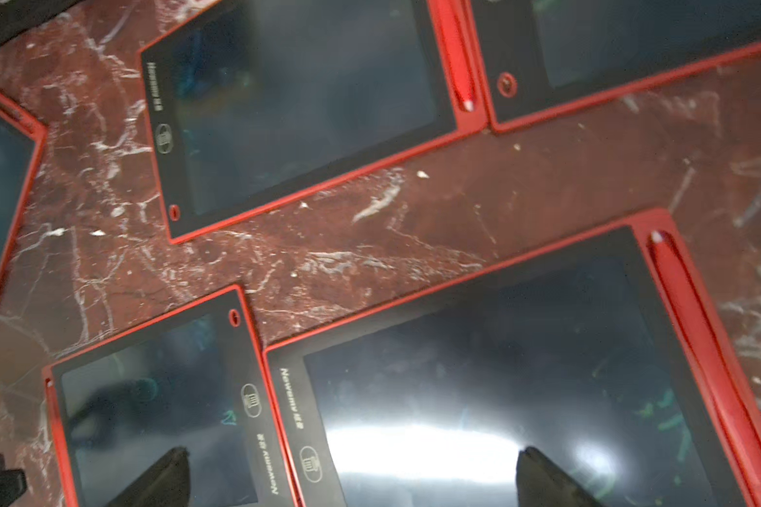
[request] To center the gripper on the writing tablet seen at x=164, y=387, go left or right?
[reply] Left
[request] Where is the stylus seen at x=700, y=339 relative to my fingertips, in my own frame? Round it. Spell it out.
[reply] Fifteen centimetres right, zero centimetres up, six centimetres forward
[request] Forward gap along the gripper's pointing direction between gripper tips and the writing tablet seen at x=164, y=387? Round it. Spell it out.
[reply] Twelve centimetres
